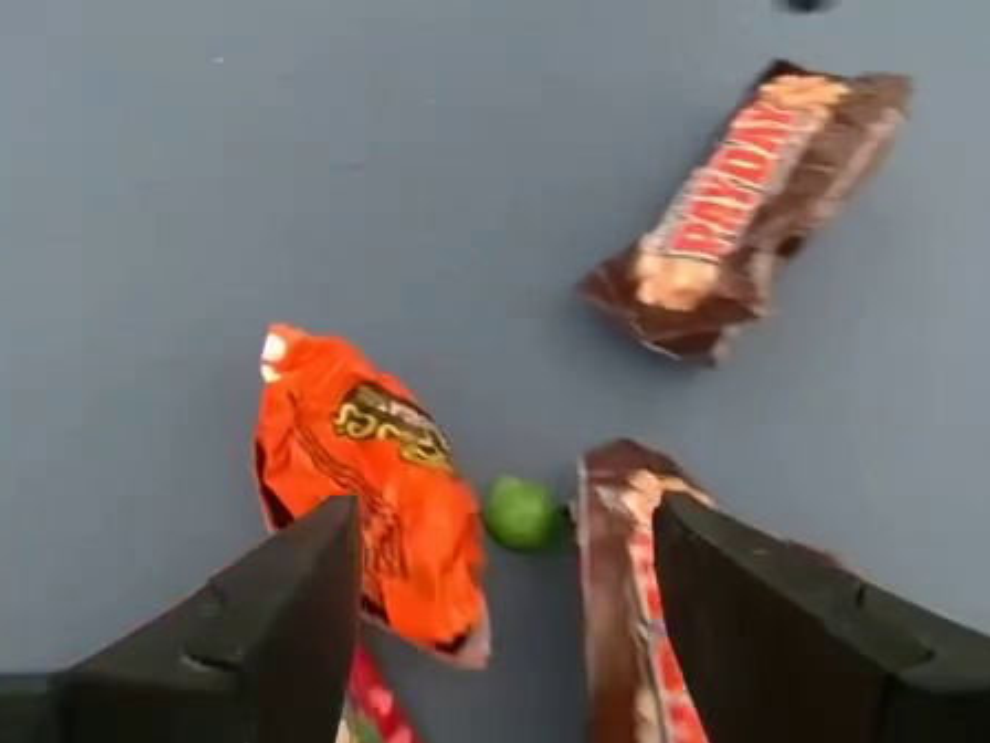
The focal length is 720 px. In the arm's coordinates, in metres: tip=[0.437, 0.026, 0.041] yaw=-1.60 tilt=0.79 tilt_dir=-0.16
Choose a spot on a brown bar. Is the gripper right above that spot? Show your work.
Brown bar: at (626, 620)
Going straight down, the gripper lands at: (488, 548)
Gap right in the picture ≈ 0.021 m
Gap up in the picture ≈ -0.012 m
Picture right, in the arm's axes = (cos(yaw), sin(yaw)) = (cos(-1.60), sin(-1.60)) = (-0.029, -1.000)
Picture up, in the arm's axes = (-sin(yaw), cos(yaw)) = (1.000, -0.029)
Move = gap right * picture right + gap up * picture up = 0.021 * (-0.029, -1.000) + (-0.012) * (1.000, -0.029) = (-0.013, -0.021) m
Goal = tip + move = (0.437, 0.026) + (-0.013, -0.021) = (0.424, 0.005) m
Length of the move = sqrt((-0.013)^2 + (-0.021)^2) = 0.025 m
Lined up (within 0.02 m)? 0.025 >= 0.02, so no
